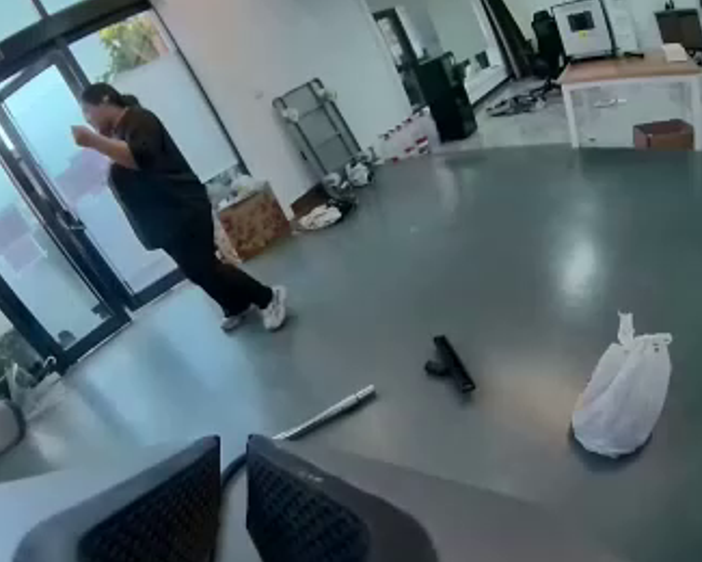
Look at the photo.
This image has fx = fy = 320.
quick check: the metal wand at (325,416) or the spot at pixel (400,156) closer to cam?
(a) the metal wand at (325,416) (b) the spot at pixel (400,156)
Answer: (a) the metal wand at (325,416)
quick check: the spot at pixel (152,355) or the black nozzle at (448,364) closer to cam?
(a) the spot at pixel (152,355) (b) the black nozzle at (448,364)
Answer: (b) the black nozzle at (448,364)
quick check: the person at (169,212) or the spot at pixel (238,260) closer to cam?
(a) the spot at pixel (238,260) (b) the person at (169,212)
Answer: (b) the person at (169,212)
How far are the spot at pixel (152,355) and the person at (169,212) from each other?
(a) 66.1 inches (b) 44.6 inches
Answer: (b) 44.6 inches
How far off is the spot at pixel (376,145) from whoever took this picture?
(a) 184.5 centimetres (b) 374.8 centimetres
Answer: (b) 374.8 centimetres
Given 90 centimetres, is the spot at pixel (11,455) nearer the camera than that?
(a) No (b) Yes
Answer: (a) No
